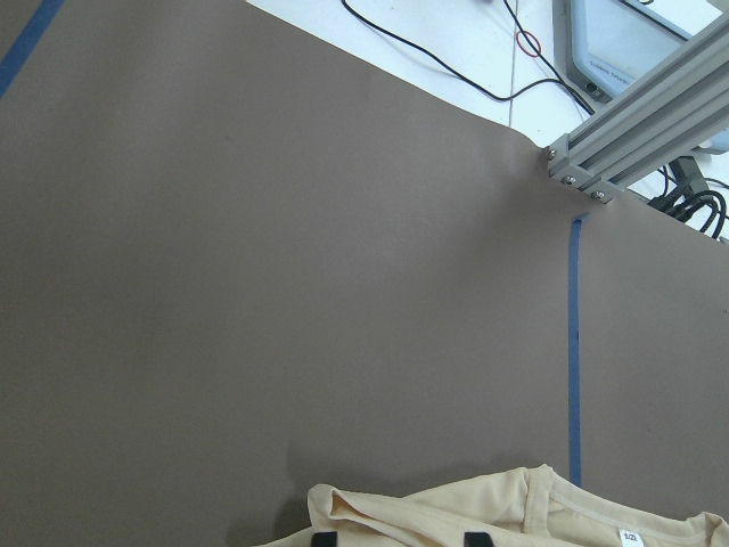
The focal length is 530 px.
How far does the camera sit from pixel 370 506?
27.1cm

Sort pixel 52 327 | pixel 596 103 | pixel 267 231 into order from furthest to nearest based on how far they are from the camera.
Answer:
pixel 596 103 > pixel 267 231 > pixel 52 327

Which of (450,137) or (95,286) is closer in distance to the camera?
(95,286)

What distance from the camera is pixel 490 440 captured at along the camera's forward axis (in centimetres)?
33.0

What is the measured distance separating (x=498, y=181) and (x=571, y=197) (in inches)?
2.93

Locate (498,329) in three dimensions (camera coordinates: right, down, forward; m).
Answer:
(0.092, 0.037, 0.365)

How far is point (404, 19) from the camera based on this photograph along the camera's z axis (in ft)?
2.00

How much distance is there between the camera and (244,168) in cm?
32.8

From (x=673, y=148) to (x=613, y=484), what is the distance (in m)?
0.25

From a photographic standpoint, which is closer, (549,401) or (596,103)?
(549,401)

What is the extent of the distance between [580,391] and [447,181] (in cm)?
17.9

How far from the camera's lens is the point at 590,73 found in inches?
27.04

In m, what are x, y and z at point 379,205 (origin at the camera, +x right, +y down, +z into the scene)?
(0.010, -0.048, 0.362)

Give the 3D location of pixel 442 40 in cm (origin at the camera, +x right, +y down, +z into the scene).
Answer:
(9.1, -27.9, 62.5)

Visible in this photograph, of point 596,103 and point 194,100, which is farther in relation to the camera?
point 596,103

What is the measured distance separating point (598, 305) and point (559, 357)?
0.07 meters

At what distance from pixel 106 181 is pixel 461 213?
236mm

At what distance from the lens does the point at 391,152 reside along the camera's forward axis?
0.38 meters

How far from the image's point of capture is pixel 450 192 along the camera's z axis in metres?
0.39

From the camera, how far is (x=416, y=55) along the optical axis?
596 mm

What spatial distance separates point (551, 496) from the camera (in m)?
0.33

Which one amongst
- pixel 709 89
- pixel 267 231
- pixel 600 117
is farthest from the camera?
pixel 600 117

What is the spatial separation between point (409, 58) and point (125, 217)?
410mm
